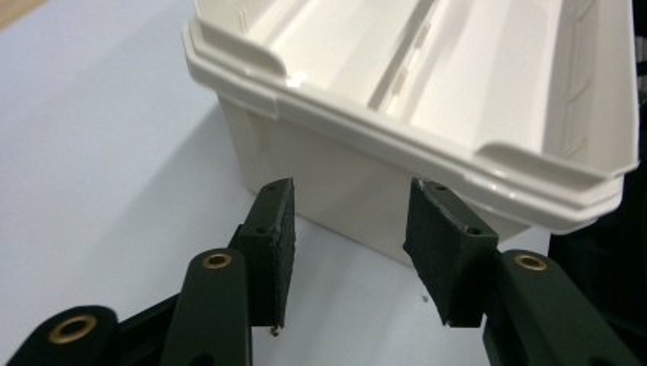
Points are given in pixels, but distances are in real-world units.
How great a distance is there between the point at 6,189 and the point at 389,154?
0.27m

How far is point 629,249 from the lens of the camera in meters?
0.26

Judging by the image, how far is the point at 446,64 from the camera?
0.26 metres

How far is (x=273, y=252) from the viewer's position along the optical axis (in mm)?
74

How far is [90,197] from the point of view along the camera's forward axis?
0.23 meters

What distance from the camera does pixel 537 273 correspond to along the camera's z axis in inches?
2.62

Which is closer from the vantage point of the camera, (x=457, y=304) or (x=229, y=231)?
(x=457, y=304)

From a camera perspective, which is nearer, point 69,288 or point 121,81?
point 69,288

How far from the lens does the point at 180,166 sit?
0.25 metres

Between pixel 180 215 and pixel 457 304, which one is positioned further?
pixel 180 215

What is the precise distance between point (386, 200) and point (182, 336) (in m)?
0.14

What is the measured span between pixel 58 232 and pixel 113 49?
0.594ft

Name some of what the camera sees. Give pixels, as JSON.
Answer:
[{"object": "box", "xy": [428, 98]}]

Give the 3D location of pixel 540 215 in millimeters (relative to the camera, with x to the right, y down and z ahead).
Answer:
(90, 14, 137)

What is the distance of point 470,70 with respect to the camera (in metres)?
0.26

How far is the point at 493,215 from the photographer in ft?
0.49

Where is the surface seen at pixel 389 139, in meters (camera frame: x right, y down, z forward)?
(0.027, -0.018, 0.135)

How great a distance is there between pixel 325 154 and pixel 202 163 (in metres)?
0.13
